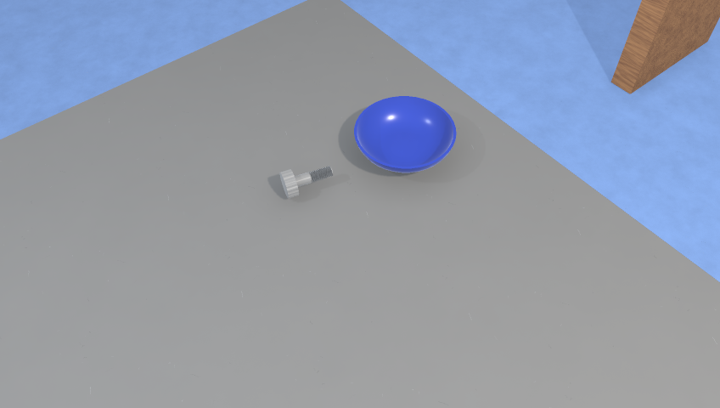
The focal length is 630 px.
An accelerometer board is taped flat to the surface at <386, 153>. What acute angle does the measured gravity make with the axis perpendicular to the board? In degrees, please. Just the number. 0
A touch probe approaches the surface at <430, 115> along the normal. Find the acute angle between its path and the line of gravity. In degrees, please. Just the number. 55
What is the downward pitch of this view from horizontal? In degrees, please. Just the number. 51
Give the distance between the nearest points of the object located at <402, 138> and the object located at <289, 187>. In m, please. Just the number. 0.036
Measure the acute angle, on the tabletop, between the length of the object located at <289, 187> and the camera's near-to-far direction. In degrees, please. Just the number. 70
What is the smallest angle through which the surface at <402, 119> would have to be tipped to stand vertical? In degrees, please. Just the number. 54
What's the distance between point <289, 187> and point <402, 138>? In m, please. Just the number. 0.148
